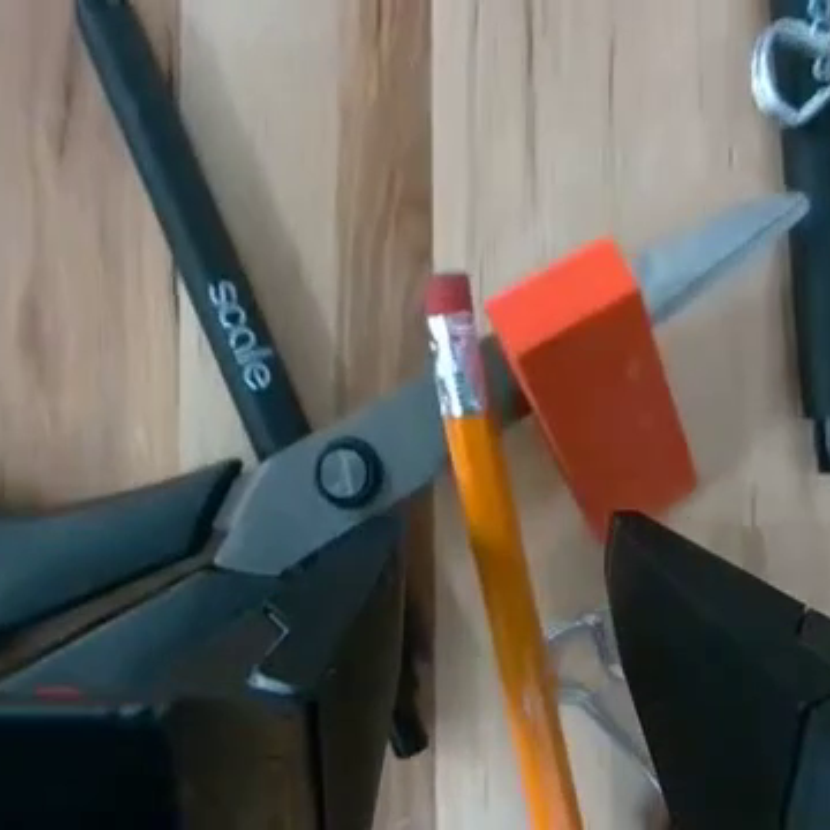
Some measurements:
Should the hand be moved left or right to match up with the scissors at pixel (125, 517)? Left, no doubt.
The gripper tips — how far from the orange eraser block at pixel (593, 379)? Close to 27 mm.
Distance from the jaw tips to the scissors at pixel (125, 517) along the approach axis? 9 mm ahead.
